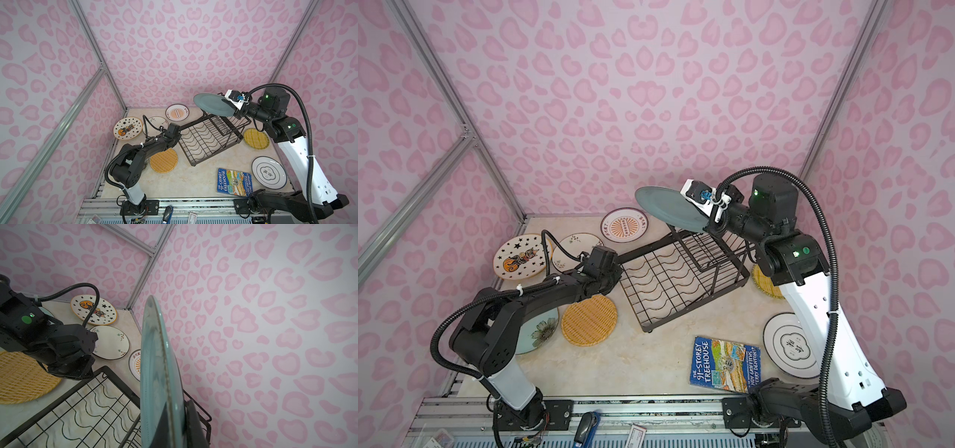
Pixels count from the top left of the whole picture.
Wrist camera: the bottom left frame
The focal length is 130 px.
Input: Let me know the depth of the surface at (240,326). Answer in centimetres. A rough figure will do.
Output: Somewhere near 50 cm.
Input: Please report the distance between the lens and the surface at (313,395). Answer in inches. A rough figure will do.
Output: 15 in.
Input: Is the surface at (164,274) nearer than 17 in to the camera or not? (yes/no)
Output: No
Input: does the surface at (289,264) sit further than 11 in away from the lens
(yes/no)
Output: Yes
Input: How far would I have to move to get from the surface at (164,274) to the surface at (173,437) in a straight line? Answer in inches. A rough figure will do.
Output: That's roughly 31 in.
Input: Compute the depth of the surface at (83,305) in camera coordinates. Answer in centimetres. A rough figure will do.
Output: It's roughly 68 cm from the lens.
